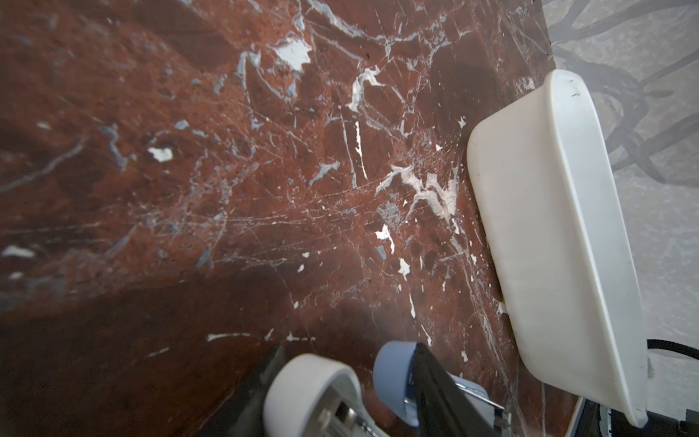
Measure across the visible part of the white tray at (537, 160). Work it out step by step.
True size ≈ 20.6 cm
Edges: (521, 99), (601, 403)
Size in the image = √((601 - 521)² + (403 - 99)²) = 314 px
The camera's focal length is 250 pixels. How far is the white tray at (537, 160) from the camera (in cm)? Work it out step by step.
Depth = focal length × true size / size in the image = 250 × 20.6 / 314 = 16.4 cm
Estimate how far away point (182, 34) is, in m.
0.095
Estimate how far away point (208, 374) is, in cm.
8.5
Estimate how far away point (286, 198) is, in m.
0.110
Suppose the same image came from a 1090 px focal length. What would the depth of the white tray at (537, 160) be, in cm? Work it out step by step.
Depth = focal length × true size / size in the image = 1090 × 20.6 / 314 = 71.5 cm
